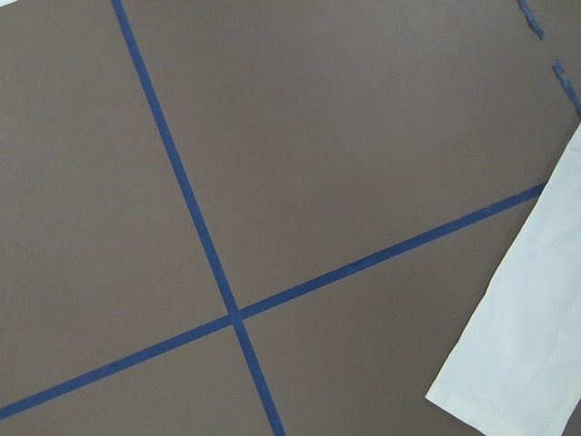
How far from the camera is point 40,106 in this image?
43.1cm

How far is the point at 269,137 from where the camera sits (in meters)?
0.426

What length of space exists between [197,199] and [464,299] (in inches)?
10.79

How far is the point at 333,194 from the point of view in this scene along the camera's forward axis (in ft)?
1.366

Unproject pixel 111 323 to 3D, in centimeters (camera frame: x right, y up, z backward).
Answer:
(-16.9, -9.7, -39.6)

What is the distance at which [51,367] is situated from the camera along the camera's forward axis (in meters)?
0.390

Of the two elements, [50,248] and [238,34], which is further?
[238,34]

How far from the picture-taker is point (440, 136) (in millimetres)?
426

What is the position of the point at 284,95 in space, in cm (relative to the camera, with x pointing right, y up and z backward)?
(-0.6, 12.8, -43.3)

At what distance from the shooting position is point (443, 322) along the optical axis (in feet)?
1.302

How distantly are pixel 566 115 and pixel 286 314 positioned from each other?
0.348m

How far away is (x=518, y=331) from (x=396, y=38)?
0.316m

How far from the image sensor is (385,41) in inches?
17.41

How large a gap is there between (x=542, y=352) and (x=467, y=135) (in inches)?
8.61

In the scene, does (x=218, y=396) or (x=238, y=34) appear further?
(x=238, y=34)

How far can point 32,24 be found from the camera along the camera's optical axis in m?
0.445

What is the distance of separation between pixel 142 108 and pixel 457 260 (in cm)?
34.7

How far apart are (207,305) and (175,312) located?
3.0 cm

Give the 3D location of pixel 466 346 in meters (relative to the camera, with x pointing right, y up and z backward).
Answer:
(0.163, -0.117, -0.393)

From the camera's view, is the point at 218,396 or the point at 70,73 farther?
the point at 70,73

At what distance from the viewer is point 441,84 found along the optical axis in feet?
1.427
